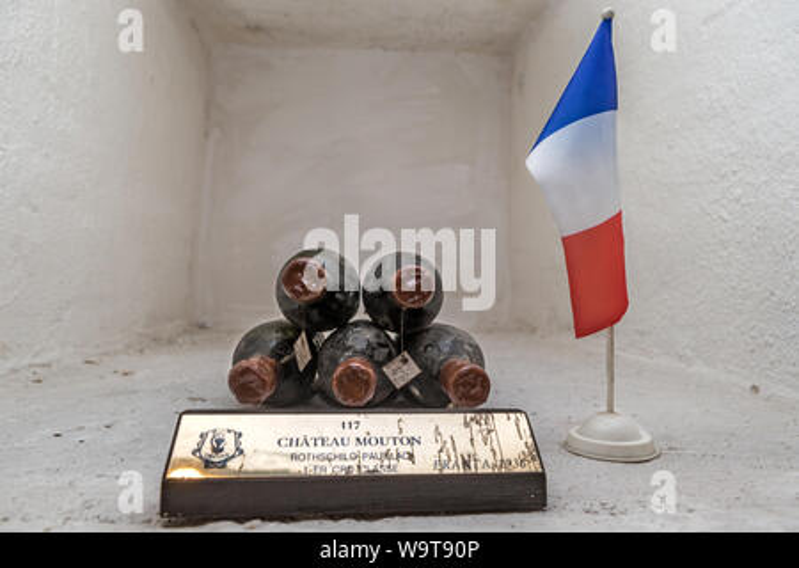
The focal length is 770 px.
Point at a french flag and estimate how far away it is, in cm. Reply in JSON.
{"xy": [588, 187], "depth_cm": 61.4}
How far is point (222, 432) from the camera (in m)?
0.525
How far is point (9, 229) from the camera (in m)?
0.906
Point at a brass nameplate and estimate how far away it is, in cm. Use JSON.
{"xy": [350, 464], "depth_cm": 52.2}
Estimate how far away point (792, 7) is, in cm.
82.5
